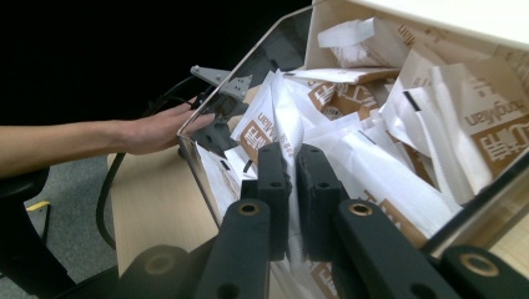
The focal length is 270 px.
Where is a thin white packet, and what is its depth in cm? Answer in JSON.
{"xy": [361, 40], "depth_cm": 14.3}
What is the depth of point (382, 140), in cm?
11.9
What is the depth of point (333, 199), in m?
0.076
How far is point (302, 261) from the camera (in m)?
0.088
